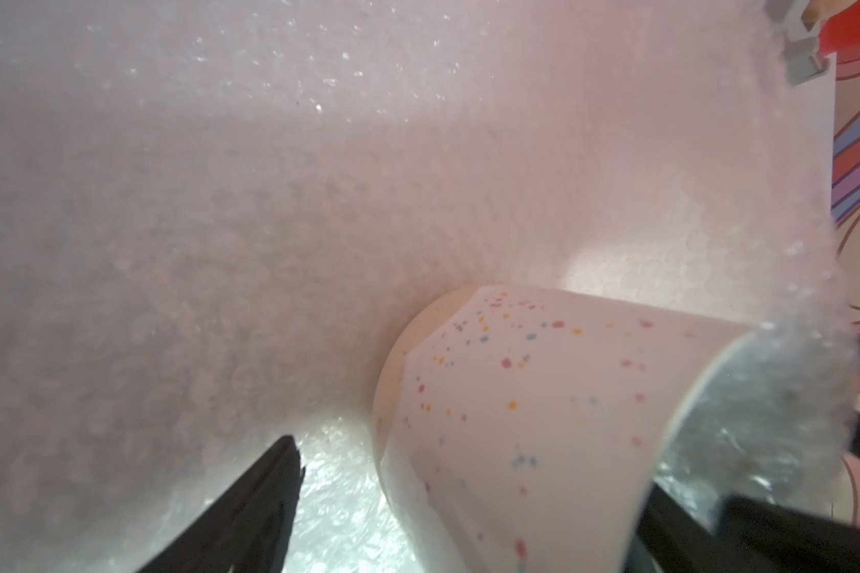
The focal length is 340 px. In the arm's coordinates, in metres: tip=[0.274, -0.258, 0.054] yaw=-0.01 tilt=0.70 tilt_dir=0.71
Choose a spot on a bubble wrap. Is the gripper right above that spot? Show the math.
Bubble wrap: at (251, 150)
Spot straight below the gripper: (384, 406)
Gap right in the image ~ -0.042 m
Gap up in the image ~ 0.081 m
Image right, in the arm's axes = (cos(yaw), sin(yaw)) = (cos(-0.01), sin(-0.01)) = (1.000, -0.010)
Image up, in the arm's axes = (-sin(yaw), cos(yaw)) = (0.010, 1.000)
Move = gap right * image right + gap up * image up = -0.042 * (1.000, -0.010) + 0.081 * (0.010, 1.000) = (-0.041, 0.081) m
Goal = tip + move = (0.274, -0.258) + (-0.041, 0.081) = (0.233, -0.177) m
Length of the move = sqrt((-0.041)**2 + 0.081**2) = 0.091 m
Lined up (within 0.02 m)? 0.091 >= 0.02, so no
